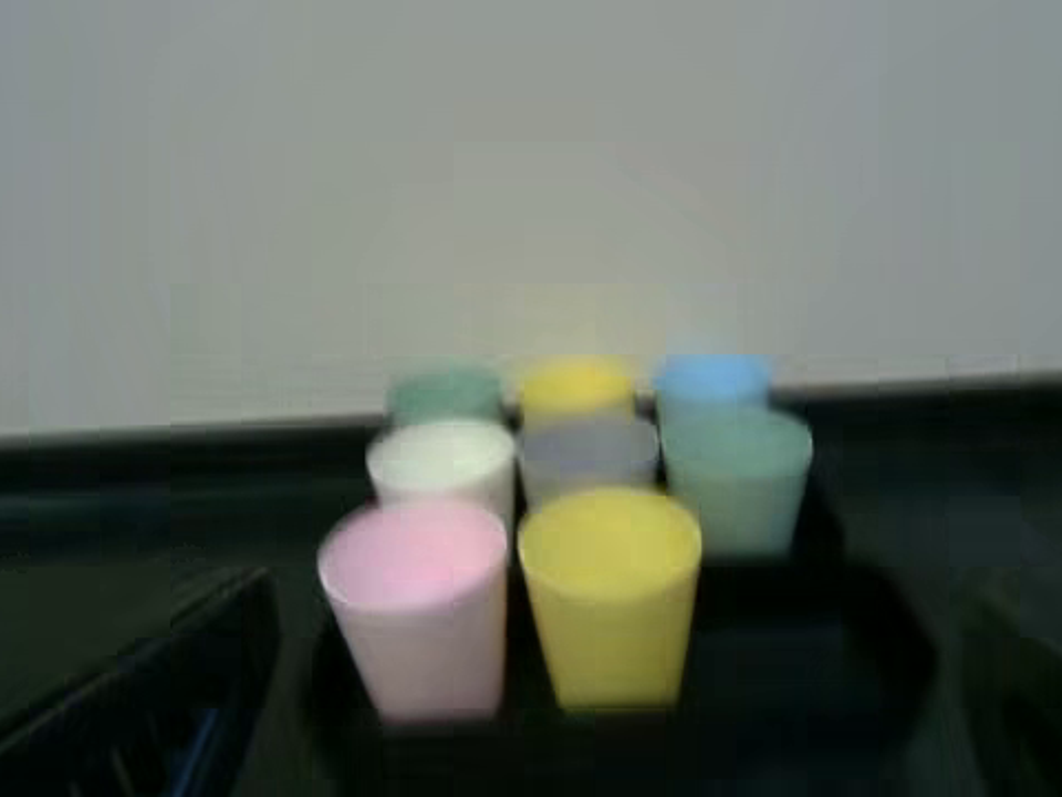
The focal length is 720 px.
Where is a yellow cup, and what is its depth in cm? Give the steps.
Location: (611, 541)
Endpoints: (607, 487), (615, 706)
Size in pixels = √((615 - 607)² + (706 - 487)²) = 219 px
Real size ≈ 9.1 cm
Depth = focal length × real size / size in pixels = 720 × 9.1 / 219 = 29.9 cm
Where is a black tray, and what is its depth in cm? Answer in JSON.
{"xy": [808, 667], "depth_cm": 33.9}
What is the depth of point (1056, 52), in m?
0.454
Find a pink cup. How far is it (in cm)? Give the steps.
Location: (414, 554)
Endpoints: (413, 501), (413, 720)
Size in pixels = 720 - 501 = 219 px
Real size ≈ 9.2 cm
Depth = focal length × real size / size in pixels = 720 × 9.2 / 219 = 30.2 cm
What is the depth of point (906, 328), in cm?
51.5
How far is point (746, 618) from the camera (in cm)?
35.9
